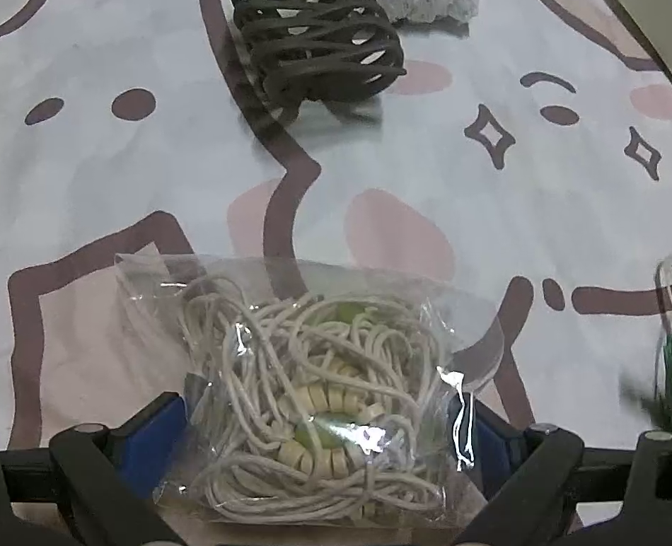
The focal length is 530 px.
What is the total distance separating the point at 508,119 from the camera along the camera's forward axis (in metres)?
0.24

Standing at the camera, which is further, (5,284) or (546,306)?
(546,306)

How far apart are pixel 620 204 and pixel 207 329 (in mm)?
201

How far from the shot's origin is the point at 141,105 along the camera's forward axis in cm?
21.1

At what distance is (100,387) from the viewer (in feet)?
0.49

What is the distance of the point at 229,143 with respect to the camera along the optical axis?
20.8 cm

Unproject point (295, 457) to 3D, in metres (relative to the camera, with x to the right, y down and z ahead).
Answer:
(-0.010, 0.046, 0.125)

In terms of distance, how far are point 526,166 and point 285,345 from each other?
0.496ft

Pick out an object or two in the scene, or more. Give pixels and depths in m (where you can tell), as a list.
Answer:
- bed [37, 59]: 0.218 m
- dark wire coil [316, 36]

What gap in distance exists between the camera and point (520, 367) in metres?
0.18

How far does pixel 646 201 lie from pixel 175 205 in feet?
0.73

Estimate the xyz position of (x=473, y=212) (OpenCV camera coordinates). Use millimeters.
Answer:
(56, -25, 211)

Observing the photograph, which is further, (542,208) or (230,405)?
(542,208)

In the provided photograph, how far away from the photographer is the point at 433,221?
20.5cm

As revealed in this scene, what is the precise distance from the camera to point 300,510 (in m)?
0.12

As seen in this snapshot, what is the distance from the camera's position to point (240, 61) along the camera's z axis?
0.23 meters

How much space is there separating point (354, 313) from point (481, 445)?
49 millimetres

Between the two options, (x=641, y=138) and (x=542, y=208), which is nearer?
(x=542, y=208)
